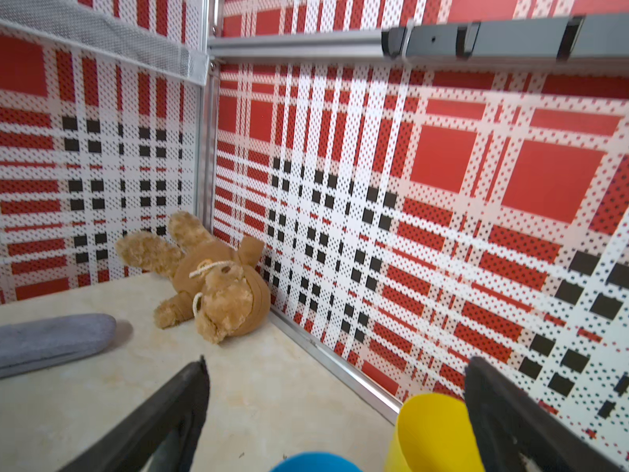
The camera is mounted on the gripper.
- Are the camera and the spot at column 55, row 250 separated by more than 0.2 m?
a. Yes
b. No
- a.
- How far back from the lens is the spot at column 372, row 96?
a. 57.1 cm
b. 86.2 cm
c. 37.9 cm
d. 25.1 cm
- c.
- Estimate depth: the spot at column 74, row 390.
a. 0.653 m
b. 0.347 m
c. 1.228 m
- b.
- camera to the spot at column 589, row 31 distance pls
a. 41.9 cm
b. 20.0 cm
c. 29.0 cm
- b.
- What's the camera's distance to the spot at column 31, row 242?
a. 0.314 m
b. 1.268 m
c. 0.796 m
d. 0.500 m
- d.
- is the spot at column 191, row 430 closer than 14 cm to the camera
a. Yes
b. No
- a.
